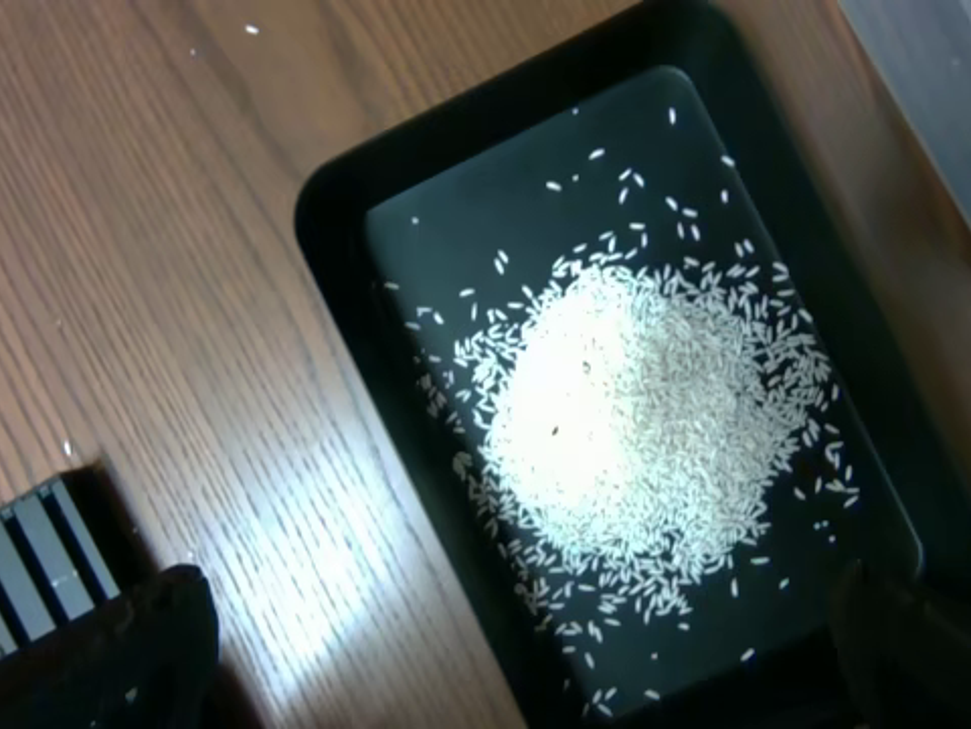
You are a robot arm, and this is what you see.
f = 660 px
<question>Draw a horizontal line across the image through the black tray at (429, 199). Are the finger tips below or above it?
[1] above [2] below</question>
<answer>2</answer>
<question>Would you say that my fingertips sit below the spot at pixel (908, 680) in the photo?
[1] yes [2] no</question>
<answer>2</answer>
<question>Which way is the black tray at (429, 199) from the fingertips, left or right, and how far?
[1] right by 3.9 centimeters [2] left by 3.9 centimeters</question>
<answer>2</answer>
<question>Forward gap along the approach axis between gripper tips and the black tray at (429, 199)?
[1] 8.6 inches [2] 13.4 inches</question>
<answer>1</answer>
